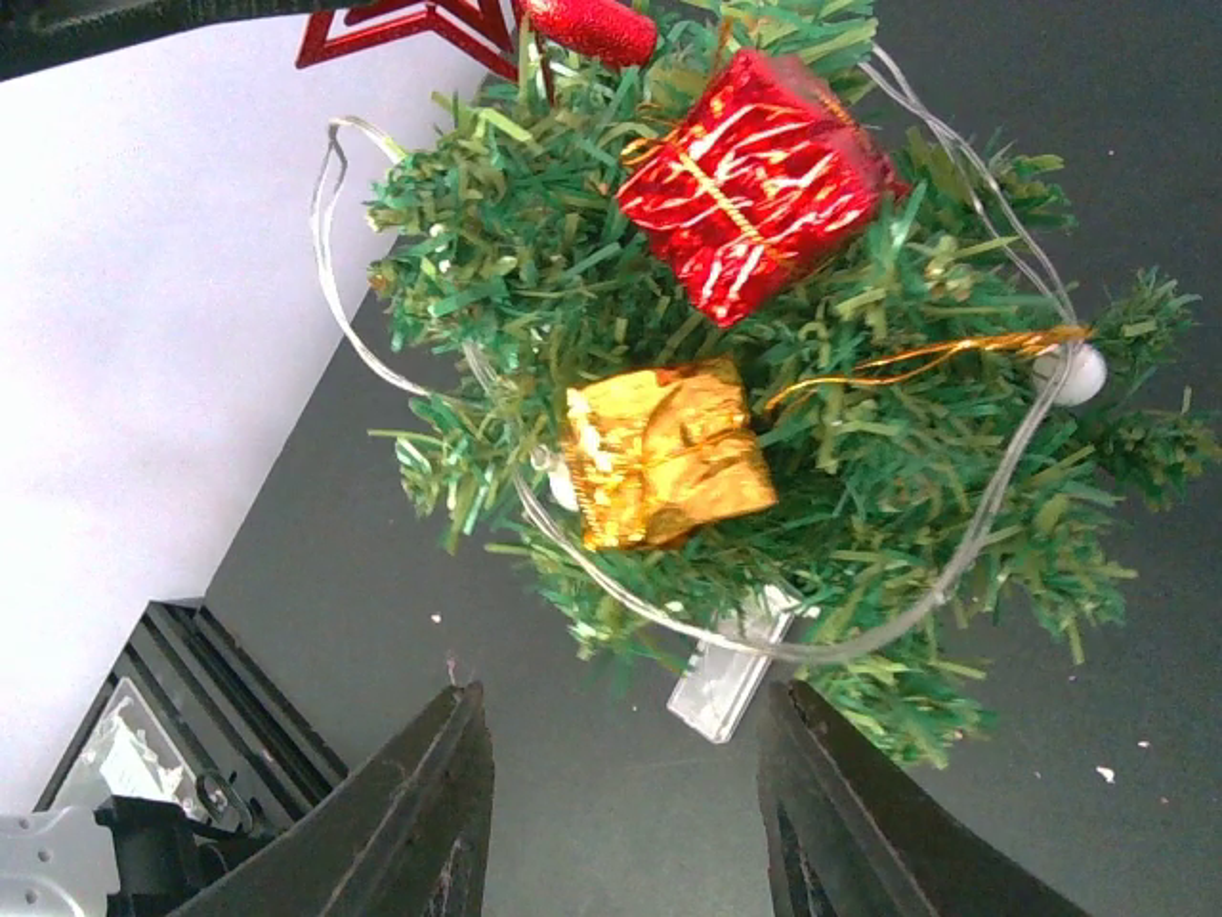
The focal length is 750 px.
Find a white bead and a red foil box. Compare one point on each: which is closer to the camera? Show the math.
White bead: pixel (1089, 373), depth ≈ 17.0 cm
Red foil box: pixel (753, 191), depth ≈ 12.1 cm
Comparison: 12.1 < 17.0
Answer: red foil box
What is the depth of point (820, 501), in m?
0.153
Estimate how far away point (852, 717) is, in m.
0.160
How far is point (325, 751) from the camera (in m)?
0.508
